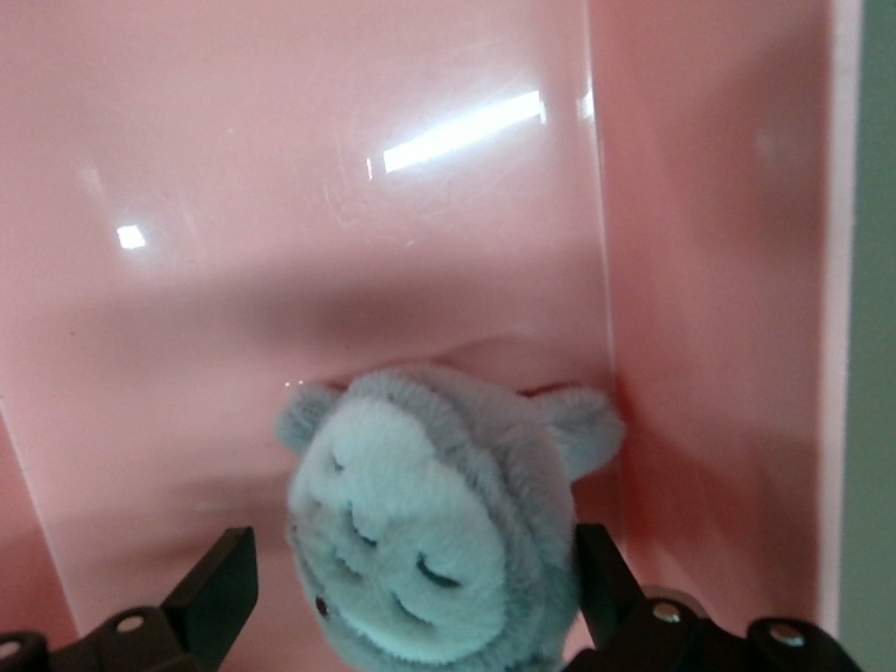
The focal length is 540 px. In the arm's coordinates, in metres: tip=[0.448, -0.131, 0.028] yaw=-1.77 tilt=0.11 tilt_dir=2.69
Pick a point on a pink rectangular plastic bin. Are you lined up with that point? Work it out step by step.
Pink rectangular plastic bin: pixel (266, 195)
Spot straight below the gripper: (415, 535)
Offset right in the picture ≈ -0.047 m
Offset up in the picture ≈ 0.102 m
Picture right, in the arm's axes = (cos(yaw), sin(yaw)) = (cos(-1.77), sin(-1.77)) = (-0.198, -0.980)
Picture up, in the arm's axes = (-sin(yaw), cos(yaw)) = (0.980, -0.198)
Move = offset right × picture right + offset up × picture up = -0.047 × (-0.198, -0.980) + 0.102 × (0.980, -0.198) = (0.109, 0.026) m
New position = tip + move = (0.448, -0.131) + (0.109, 0.026) = (0.557, -0.105) m
Distance to move = √(0.109² + 0.026²) = 0.112 m
Lined up (within 0.02 m)? 0.112 ≥ 0.02, so no
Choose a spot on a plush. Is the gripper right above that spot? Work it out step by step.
Plush: pixel (430, 500)
Spot straight below the gripper: (415, 535)
Offset right in the picture ≈ 0.007 m
Offset up in the picture ≈ 0.029 m
Picture right, in the arm's axes = (cos(yaw), sin(yaw)) = (cos(-1.77), sin(-1.77)) = (-0.198, -0.980)
Picture up, in the arm's axes = (-sin(yaw), cos(yaw)) = (0.980, -0.198)
Move = offset right × picture right + offset up × picture up = 0.007 × (-0.198, -0.980) + 0.029 × (0.980, -0.198) = (0.027, -0.013) m
New position = tip + move = (0.448, -0.131) + (0.027, -0.013) = (0.475, -0.144) m
Distance to move = √(0.027² + (-0.013)²) = 0.030 m
Lined up (within 0.02 m)? 0.030 ≥ 0.02, so no
